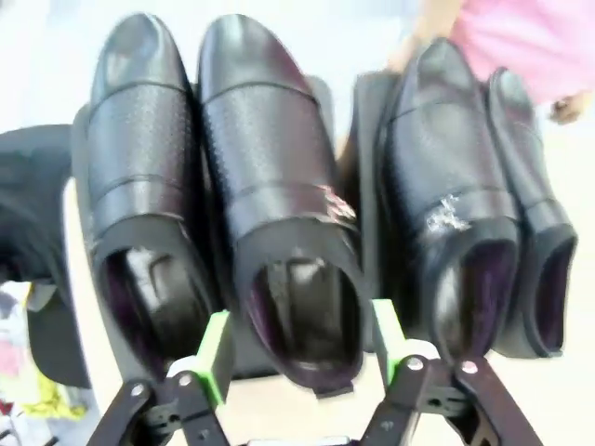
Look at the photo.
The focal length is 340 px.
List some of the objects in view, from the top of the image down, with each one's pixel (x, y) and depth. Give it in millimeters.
black leather shoe: [180, 79]; 197 mm
black leather shoe: [442, 185]; 213 mm
black leather shoe: [534, 327]; 211 mm

